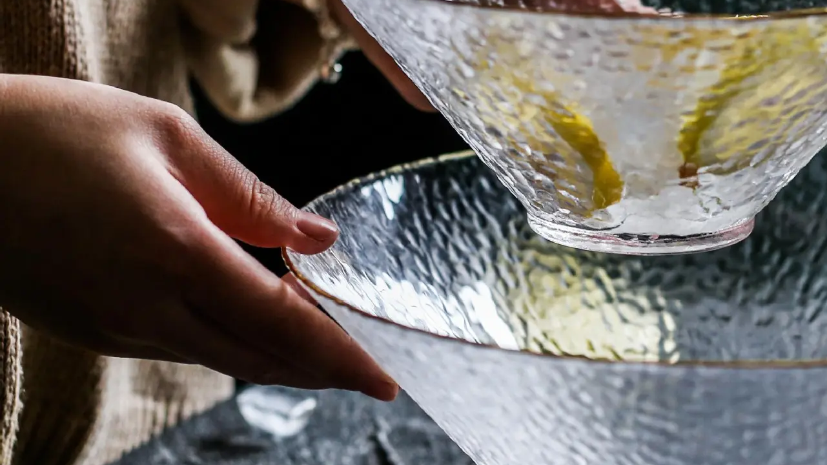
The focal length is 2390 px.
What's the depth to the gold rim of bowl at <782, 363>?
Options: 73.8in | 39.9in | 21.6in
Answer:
21.6in
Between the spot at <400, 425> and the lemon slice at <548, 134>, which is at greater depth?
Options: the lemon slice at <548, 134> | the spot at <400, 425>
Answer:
the spot at <400, 425>
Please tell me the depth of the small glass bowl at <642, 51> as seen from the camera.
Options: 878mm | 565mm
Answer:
565mm
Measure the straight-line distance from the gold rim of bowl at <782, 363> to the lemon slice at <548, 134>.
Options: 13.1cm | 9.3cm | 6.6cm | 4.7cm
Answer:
9.3cm
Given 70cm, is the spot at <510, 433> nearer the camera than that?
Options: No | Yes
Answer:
Yes
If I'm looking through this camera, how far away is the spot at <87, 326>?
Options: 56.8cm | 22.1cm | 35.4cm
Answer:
56.8cm
